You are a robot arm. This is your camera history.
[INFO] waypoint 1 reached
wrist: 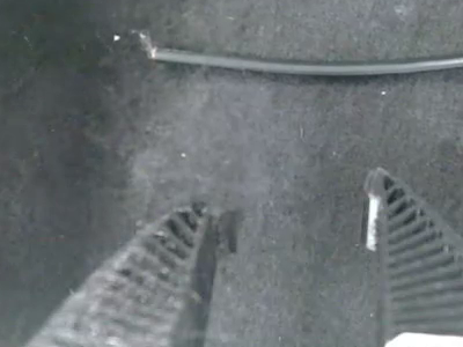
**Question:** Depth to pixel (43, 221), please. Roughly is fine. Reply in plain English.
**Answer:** Pixel (43, 221) has a depth from the camera of 173 mm.

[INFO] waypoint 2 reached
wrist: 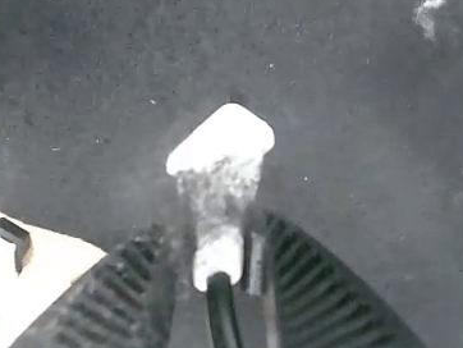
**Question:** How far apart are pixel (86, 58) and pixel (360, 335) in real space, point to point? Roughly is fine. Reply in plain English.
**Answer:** The distance of pixel (86, 58) from pixel (360, 335) is about 151 mm.

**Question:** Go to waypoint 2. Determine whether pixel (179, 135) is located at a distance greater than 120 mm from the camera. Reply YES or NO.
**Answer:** YES

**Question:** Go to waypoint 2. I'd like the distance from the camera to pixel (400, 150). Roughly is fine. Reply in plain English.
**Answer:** Relative to the camera, pixel (400, 150) sits at a depth of 221 mm.

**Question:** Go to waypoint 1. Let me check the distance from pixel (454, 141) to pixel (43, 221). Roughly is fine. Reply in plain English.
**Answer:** The direct distance between pixel (454, 141) and pixel (43, 221) works out to 129 mm.

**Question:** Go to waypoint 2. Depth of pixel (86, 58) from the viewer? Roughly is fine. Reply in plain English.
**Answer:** The distance between the lens and pixel (86, 58) is 208 mm.

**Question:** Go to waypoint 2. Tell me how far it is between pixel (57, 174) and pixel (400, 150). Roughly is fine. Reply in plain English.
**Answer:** From pixel (57, 174) to pixel (400, 150) it is 134 mm.

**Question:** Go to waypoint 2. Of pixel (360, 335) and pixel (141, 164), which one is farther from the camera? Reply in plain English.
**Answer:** Between pixel (360, 335) and pixel (141, 164), the one that lies farther from the camera is pixel (141, 164).

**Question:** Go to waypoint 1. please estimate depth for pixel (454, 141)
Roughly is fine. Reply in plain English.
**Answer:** The distance from the camera to pixel (454, 141) is 151 mm.

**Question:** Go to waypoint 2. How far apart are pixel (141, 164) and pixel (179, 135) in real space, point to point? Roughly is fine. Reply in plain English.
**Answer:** The 3D distance between pixel (141, 164) and pixel (179, 135) comes to 20 mm.

